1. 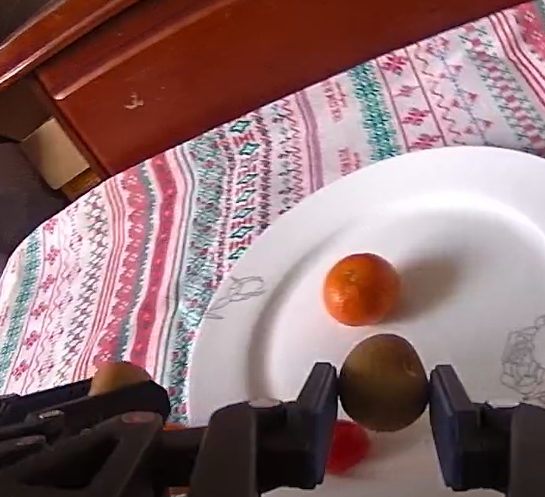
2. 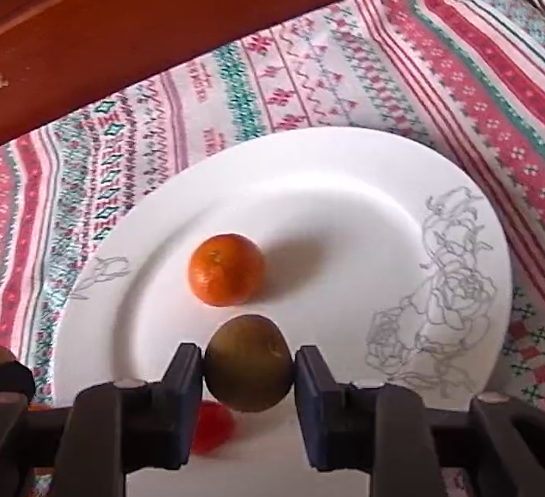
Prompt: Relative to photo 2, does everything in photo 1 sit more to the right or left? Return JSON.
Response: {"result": "right"}

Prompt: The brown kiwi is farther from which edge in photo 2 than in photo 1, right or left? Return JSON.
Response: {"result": "right"}

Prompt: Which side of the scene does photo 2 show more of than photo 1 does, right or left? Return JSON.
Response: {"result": "right"}

